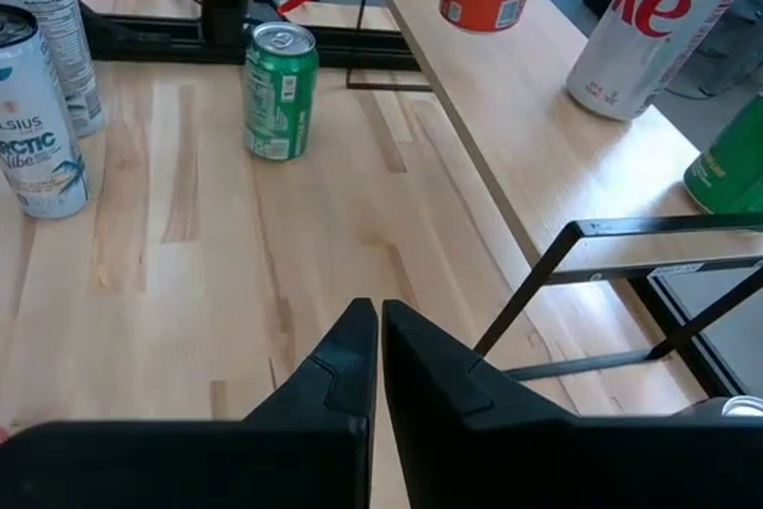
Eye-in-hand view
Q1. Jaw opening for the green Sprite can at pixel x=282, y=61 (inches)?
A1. 2.3

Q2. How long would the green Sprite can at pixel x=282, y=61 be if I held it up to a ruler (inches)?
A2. 4.9

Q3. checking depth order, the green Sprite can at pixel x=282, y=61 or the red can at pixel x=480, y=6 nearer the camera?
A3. red can

